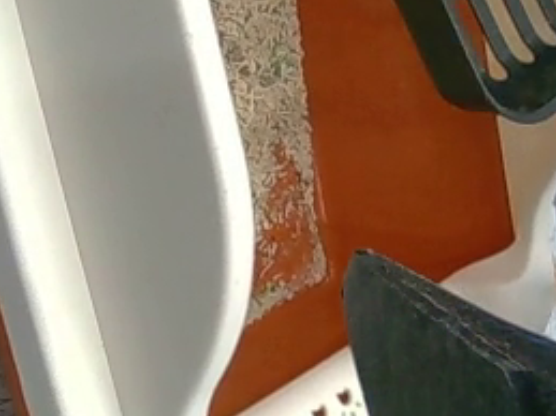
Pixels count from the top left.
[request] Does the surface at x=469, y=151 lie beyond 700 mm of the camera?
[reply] nope
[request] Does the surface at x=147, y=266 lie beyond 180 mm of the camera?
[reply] yep
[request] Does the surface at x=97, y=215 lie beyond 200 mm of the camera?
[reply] yep
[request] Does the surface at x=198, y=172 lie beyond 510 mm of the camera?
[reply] nope
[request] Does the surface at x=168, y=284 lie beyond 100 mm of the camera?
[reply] yep
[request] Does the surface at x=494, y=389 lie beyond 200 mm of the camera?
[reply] nope
